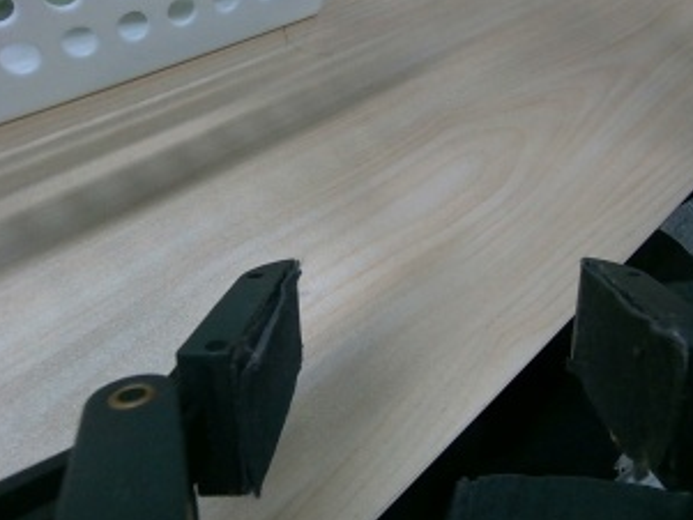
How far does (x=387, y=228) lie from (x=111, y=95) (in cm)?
9.6

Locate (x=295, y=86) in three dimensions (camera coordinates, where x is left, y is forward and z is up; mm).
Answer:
(17, 179, 61)

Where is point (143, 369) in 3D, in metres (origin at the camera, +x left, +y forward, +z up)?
(0.050, 0.130, -0.027)

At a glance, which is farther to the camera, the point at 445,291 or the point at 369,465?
the point at 445,291

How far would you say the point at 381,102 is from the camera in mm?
184

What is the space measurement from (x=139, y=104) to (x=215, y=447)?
0.128m

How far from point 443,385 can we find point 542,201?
81 mm

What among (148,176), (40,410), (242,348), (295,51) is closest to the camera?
(242,348)

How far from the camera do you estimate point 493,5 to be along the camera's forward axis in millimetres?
222

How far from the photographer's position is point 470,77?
199 millimetres

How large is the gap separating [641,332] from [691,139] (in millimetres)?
189

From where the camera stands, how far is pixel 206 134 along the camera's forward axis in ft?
0.536

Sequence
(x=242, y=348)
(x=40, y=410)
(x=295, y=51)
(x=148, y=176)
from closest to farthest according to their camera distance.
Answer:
(x=242, y=348)
(x=40, y=410)
(x=148, y=176)
(x=295, y=51)

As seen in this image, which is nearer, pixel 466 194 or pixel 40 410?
pixel 40 410

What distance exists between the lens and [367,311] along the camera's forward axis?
0.147 metres

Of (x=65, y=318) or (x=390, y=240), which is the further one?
(x=390, y=240)

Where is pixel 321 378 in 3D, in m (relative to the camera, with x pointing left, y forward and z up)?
(0.006, 0.137, -0.032)

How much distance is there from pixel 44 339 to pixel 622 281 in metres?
0.131

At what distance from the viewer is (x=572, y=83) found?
0.210m

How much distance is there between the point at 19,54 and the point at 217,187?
0.058 metres

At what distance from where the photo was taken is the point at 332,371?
138 millimetres

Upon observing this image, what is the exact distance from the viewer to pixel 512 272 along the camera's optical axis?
16.2 centimetres

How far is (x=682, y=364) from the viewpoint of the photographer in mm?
62
